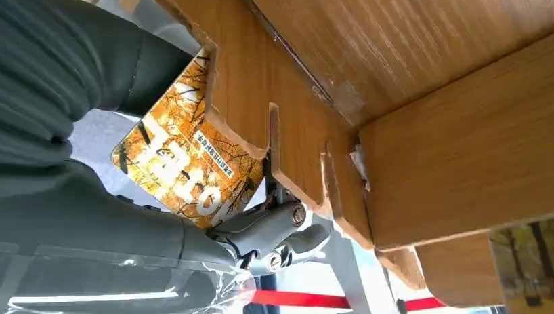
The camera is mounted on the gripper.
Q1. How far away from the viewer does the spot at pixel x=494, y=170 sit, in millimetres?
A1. 87 mm

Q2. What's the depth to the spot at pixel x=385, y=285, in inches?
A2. 47.6 in

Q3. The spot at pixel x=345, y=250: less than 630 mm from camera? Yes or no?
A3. no

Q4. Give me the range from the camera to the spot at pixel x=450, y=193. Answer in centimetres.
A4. 9.3 cm

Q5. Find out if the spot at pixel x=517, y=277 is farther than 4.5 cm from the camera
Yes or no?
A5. yes

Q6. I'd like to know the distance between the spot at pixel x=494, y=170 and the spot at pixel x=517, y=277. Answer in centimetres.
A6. 3.0 cm

